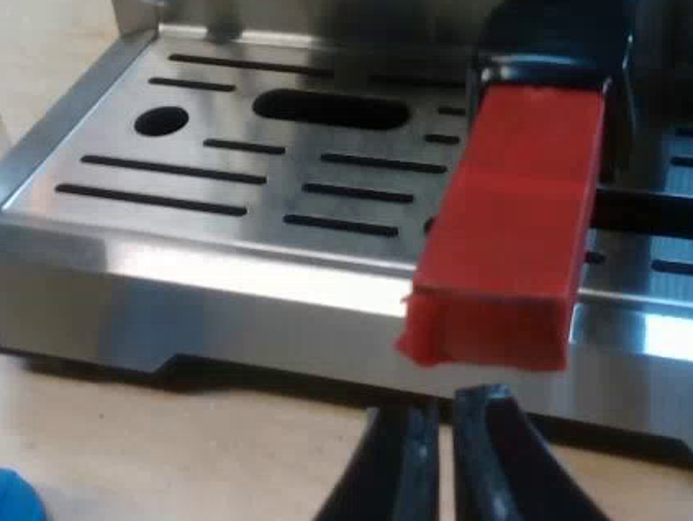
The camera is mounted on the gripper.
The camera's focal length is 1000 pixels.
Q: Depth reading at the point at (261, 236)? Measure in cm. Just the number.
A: 30.1
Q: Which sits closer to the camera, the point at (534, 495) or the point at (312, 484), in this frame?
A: point at (534, 495)
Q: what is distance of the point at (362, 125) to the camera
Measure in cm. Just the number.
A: 34.5
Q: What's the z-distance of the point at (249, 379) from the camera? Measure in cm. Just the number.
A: 33.5
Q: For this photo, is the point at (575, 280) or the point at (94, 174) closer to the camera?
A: point at (575, 280)
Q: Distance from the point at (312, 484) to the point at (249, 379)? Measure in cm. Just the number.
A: 4.8
